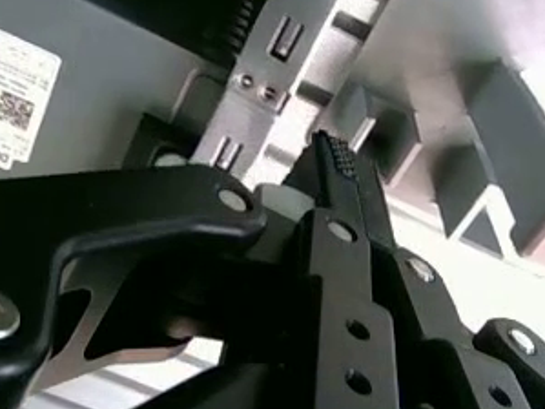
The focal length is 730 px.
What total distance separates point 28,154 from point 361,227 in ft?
0.428

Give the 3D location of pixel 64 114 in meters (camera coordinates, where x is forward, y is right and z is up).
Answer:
(0.215, -0.061, 0.027)

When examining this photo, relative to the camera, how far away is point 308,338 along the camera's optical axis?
0.298 ft

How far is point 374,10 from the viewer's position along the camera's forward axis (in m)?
0.352

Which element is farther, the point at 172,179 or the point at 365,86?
the point at 365,86

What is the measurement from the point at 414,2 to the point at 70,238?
28.7cm

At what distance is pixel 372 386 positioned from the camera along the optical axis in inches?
3.39

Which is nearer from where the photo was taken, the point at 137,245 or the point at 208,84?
the point at 137,245

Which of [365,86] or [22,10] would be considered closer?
[22,10]

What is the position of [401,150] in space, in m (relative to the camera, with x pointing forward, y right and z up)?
(0.347, 0.062, 0.026)

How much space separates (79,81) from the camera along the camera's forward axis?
210 mm

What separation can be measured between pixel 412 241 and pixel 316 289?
1.060 ft

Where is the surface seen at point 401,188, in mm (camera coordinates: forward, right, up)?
(395, 71, 8)

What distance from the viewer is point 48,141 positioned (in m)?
0.220

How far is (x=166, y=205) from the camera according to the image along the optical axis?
0.108 meters

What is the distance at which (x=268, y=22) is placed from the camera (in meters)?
0.186

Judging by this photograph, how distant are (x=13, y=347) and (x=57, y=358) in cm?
2.3

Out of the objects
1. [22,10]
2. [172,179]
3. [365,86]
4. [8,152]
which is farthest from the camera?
[365,86]

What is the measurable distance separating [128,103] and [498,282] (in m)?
0.289

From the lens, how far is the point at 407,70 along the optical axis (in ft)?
1.183

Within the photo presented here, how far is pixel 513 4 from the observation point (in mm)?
341

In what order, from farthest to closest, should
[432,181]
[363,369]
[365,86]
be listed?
[432,181] > [365,86] > [363,369]
